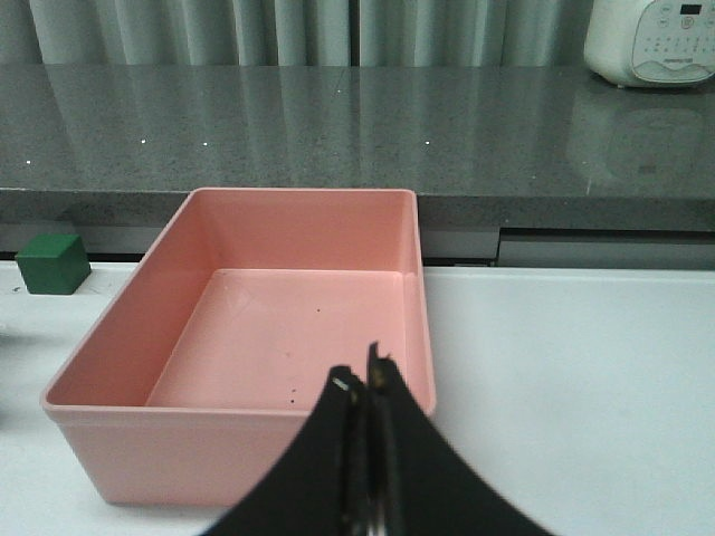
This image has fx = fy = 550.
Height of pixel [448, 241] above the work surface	2.5 centimetres
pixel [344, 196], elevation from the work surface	9.6 centimetres
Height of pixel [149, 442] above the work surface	7.3 centimetres
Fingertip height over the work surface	26.1 centimetres
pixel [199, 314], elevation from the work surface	0.0 centimetres
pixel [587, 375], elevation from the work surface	0.0 centimetres
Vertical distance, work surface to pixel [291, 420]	9.8 centimetres
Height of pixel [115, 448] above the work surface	6.7 centimetres
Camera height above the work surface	34.9 centimetres
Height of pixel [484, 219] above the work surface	6.1 centimetres
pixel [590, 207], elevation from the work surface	7.7 centimetres
